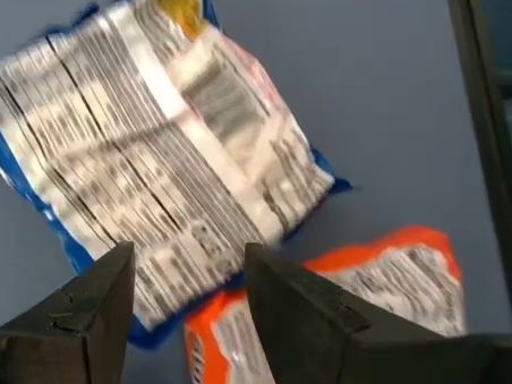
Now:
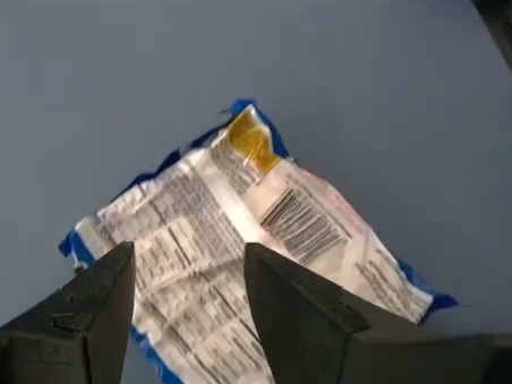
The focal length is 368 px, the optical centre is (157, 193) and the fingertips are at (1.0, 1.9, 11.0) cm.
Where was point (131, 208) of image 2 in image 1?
[38, 66]
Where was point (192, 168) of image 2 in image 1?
[111, 25]
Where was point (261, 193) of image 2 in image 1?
[184, 62]
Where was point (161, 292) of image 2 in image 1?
[69, 161]
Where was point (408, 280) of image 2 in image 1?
[315, 161]
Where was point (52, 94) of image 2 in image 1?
out of view
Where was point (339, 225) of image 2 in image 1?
[259, 104]
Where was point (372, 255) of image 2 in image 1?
[286, 134]
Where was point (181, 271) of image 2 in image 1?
[92, 140]
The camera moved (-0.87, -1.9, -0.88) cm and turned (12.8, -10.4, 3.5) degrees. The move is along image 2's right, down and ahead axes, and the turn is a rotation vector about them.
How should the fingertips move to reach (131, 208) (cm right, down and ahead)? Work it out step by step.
Match in image 1: (38, 66)
Lens distortion: small
With the camera's turn undone = (38, 66) rotated by (-12.8, 10.4, -3.5) degrees = (108, 161)
Disparity in y = 161 - 208 = -47 px
Pixels from centre = 161 - 193 = -32 px
Depth = (focal length · move down - pixels from centre · move ahead) / disparity = (368 · (-1.9) - (-32) · (-0.88)) / (-47) = (-699.2 - 28.16) / (-47) = -727.36 / (-47) = 15.5 cm
Right of the camera = (x - centre x) · depth / focal length = (131 - 157) · 15.5 / 368 = -1.1 cm
Down from the camera = (y - centre y) · depth / focal length = (208 - 193) · 15.5 / 368 = 0.6 cm
Offset = (right, down, depth) - fingertips = (-1.1, 0.6, 15.5) - (1.0, 1.9, 11.0) = (-2.1, -1.3, 4.5) cm
Between the fingers? no
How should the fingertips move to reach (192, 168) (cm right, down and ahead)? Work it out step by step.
Match in image 1: (111, 25)
Lens distortion: small
With the camera's turn undone = (111, 25) rotated by (-12.8, 10.4, -3.5) degrees = (172, 118)
Disparity in y = 118 - 168 = -50 px
Pixels from centre = 118 - 193 = -75 px
Depth = (focal length · move down - pixels from centre · move ahead) / disparity = (368 · (-1.9) - (-75) · (-0.88)) / (-50) = (-699.2 - 66) / (-50) = -765.2 / (-50) = 15.3 cm
Right of the camera = (x - centre x) · depth / focal length = (192 - 157) · 15.3 / 368 = 1.5 cm
Down from the camera = (y - centre y) · depth / focal length = (168 - 193) · 15.3 / 368 = -1.0 cm
Offset = (right, down, depth) - fingertips = (1.5, -1.0, 15.3) - (1.0, 1.9, 11.0) = (0.5, -2.9, 4.3) cm
Between the fingers? no
